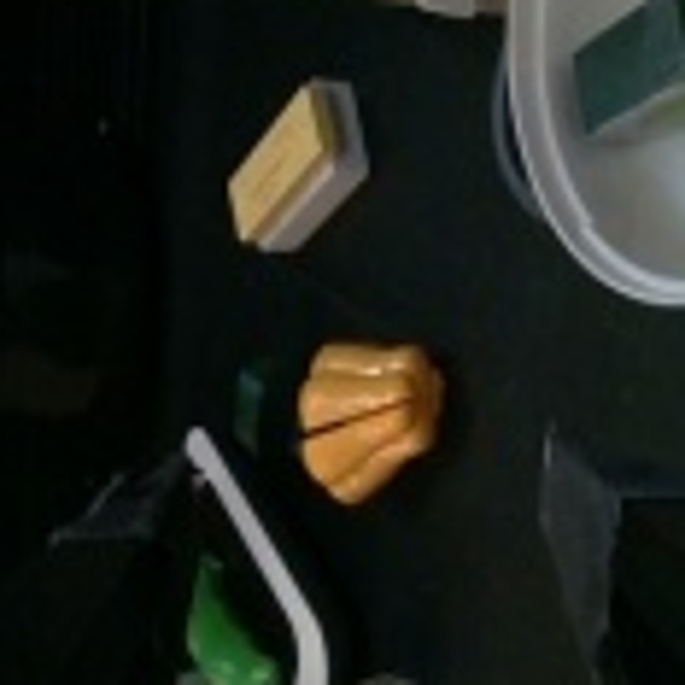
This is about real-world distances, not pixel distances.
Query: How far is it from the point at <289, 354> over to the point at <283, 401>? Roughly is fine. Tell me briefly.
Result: Just about 0.04 m.
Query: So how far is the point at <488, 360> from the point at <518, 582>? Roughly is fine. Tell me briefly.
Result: roughly 0.07 m
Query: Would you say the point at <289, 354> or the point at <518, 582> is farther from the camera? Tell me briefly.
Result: the point at <289, 354>
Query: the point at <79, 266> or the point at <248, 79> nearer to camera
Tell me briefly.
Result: The point at <248, 79>.
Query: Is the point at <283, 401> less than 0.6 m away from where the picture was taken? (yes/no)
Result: Yes.
